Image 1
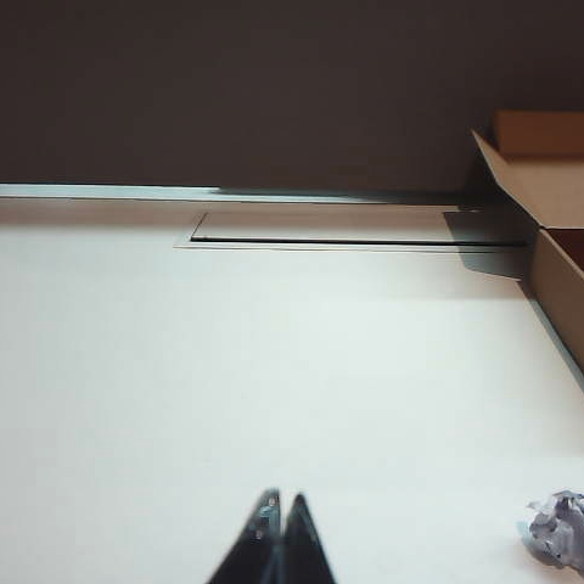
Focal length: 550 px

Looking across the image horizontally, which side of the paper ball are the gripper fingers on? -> left
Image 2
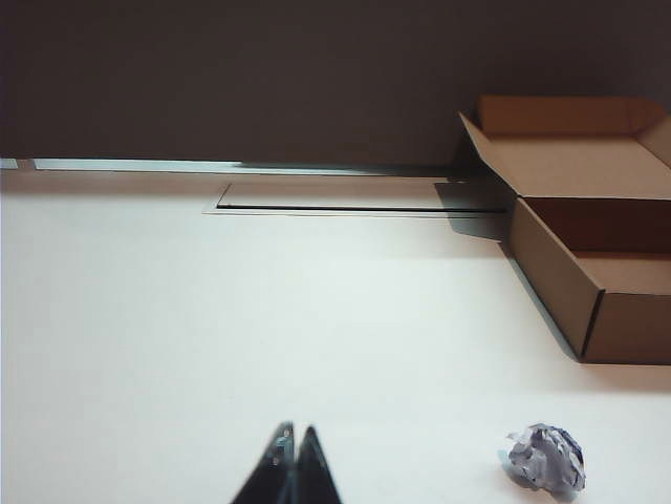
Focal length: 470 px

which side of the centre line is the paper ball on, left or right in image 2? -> right
